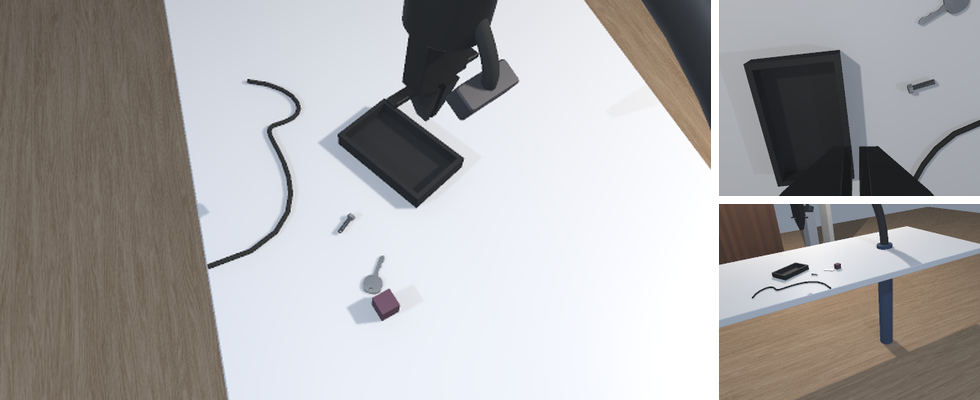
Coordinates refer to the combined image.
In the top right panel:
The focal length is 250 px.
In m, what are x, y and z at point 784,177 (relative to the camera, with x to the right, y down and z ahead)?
(-0.079, 0.096, 0.296)

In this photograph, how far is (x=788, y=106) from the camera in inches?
10.79

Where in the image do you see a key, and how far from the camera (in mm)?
(950,3), 241 mm

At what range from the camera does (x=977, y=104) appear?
283 mm

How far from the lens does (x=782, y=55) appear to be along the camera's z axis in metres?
0.257

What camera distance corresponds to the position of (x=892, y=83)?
27.1cm

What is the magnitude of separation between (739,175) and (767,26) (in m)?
0.188

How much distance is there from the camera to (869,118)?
0.937 ft

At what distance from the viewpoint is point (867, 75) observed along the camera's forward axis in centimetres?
26.7

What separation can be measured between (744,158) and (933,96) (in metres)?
0.237

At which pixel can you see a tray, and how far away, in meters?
(799,109), 0.276 meters

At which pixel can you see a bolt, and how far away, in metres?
(920, 85), 0.266 metres

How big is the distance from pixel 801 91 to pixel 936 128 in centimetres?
16.5

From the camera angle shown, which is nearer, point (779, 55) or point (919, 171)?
point (779, 55)

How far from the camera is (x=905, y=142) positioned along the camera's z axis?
0.299m

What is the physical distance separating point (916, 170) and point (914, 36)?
0.169 m

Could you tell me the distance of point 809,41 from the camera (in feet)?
0.831

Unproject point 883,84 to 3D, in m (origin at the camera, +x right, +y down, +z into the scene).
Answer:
(0.038, -0.014, 0.272)
